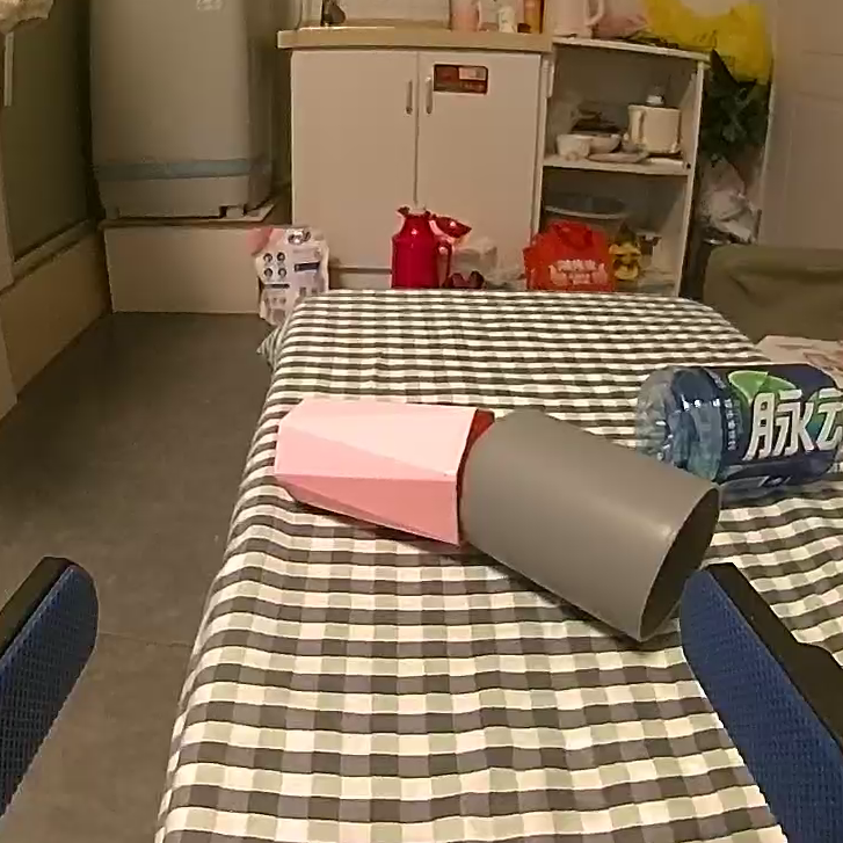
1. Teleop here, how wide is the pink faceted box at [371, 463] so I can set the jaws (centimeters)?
5.7 cm
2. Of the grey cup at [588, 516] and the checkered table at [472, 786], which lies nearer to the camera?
the checkered table
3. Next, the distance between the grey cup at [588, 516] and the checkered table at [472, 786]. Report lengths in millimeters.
110 mm
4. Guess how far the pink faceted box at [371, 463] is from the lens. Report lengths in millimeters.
315 mm
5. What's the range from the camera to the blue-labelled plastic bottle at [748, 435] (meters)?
0.329 m
